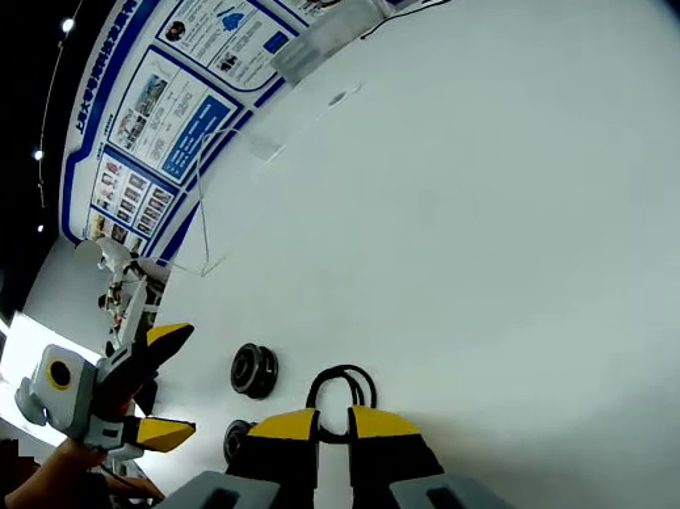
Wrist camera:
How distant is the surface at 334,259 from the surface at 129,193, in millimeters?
Approximately 3356 mm.
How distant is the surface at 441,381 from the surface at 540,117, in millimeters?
Approximately 179 mm.
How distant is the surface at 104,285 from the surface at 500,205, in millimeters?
Approximately 4767 mm.
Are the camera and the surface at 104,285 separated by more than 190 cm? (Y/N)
Y.
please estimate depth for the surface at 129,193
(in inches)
Looks like 96.6 in.
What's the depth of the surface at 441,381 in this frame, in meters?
Around 0.110 m.
